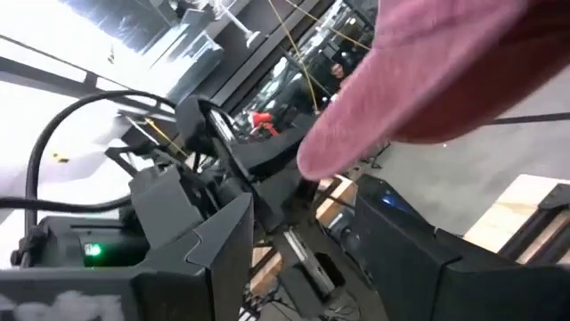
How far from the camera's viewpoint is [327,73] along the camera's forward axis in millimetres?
4276

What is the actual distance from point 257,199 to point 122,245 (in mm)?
94

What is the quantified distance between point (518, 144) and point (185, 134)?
249.4 centimetres

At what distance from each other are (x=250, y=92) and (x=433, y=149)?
8.337 ft

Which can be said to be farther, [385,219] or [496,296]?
[385,219]

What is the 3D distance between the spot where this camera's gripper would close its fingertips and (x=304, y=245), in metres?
0.090

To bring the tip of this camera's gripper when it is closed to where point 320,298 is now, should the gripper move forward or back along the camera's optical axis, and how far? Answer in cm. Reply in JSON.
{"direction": "forward", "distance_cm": 5.5}

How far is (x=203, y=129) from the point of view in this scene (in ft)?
0.704

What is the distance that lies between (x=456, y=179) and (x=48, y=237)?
8.570ft

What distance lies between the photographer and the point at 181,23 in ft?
9.479

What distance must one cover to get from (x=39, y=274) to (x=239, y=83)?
172.81 inches

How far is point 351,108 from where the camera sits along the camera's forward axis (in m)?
0.113

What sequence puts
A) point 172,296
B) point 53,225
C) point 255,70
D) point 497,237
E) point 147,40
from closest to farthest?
point 172,296, point 53,225, point 497,237, point 147,40, point 255,70

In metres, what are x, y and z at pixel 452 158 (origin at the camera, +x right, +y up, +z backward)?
(1.506, 0.007, -2.556)

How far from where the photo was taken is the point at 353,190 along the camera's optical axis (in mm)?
1477

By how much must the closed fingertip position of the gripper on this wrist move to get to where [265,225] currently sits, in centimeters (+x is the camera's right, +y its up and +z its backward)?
(-2.2, -2.4, -7.6)

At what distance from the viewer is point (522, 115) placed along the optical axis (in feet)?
7.263

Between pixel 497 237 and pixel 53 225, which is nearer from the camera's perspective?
pixel 53 225

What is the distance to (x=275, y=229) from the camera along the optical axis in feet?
0.606

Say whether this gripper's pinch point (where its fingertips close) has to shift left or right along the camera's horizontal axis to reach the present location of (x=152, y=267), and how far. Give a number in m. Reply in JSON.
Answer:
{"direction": "left", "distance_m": 0.036}

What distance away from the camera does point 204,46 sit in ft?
12.352

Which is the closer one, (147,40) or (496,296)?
(496,296)

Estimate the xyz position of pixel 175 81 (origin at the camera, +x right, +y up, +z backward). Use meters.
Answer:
(-1.370, 0.979, -3.656)

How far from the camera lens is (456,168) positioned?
2.400m

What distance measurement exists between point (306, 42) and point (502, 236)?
4.179 m

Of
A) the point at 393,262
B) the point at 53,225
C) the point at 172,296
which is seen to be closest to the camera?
the point at 172,296

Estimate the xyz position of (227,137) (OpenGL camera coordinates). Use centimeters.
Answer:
(-4.2, 1.6, -21.7)
